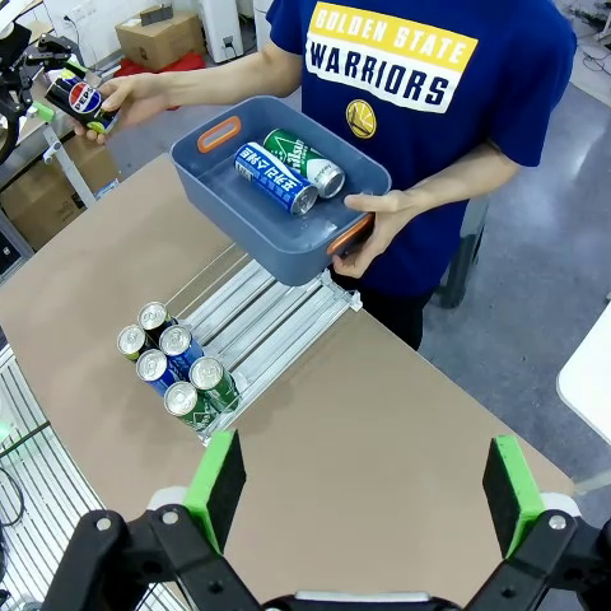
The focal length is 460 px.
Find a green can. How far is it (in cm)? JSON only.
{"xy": [283, 143], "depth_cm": 64.5}
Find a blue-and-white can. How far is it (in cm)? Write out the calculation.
Position in the image: (260, 166)
Endpoints: (264, 191), (285, 164)
Apparent span = √((285 − 264)² + (191 − 164)²) = 34 px
Physical span ≈ 4.9 cm
Distance from the camera = focal length × physical span ÷ apparent span = 460 × 4.9 ÷ 34 = 66.3 cm
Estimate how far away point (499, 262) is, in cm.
196.6
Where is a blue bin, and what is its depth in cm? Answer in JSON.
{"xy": [197, 155], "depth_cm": 64.1}
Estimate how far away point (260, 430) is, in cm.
74.7
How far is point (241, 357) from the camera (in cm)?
80.3
